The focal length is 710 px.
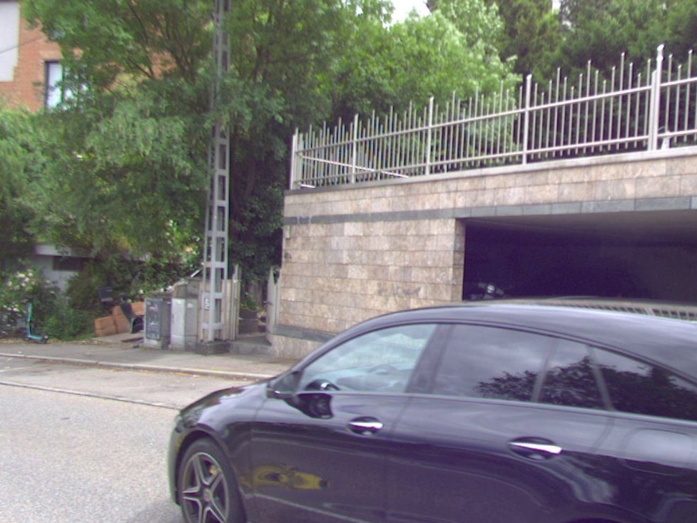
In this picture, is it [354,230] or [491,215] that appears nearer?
[491,215]

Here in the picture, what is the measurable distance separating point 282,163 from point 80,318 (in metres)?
8.41

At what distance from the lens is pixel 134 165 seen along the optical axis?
16521mm

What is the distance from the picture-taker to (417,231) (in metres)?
11.7

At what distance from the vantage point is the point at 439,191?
11.3 m

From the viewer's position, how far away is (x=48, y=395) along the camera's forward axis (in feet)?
39.1

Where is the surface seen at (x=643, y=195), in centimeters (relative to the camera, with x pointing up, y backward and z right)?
(78, -815, 354)

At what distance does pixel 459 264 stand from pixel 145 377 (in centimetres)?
617

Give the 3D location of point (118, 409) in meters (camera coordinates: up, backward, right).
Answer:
(-1.93, -10.07, -2.99)

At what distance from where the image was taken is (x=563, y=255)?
60.8ft

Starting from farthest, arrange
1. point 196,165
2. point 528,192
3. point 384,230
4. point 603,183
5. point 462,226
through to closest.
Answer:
point 196,165
point 384,230
point 462,226
point 528,192
point 603,183

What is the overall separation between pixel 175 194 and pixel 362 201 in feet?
15.0

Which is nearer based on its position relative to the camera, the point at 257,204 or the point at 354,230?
the point at 354,230

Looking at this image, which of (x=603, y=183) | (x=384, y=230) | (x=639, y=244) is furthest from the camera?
(x=639, y=244)

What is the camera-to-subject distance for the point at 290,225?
17.9 meters

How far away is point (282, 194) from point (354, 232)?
17.2 ft

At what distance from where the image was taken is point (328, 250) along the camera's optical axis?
13803mm

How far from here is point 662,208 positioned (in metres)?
8.13

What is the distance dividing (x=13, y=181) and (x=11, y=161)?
63 centimetres

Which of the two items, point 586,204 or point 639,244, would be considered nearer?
point 586,204

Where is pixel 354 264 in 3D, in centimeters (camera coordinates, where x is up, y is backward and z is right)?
(-6, -1307, 16)

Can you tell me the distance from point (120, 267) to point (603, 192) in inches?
668

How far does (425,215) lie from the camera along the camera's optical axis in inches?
456
